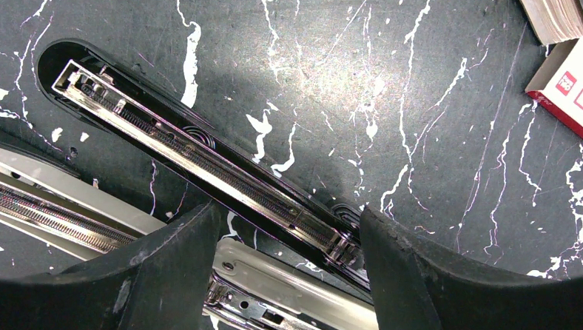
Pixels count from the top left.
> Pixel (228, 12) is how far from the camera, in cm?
14.5 cm
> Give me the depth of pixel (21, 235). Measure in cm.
15.3 cm
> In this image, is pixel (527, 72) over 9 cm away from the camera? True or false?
True
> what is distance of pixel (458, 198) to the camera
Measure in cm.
18.1 cm
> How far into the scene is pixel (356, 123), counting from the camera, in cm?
16.4 cm
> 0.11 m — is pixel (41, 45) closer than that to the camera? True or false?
False
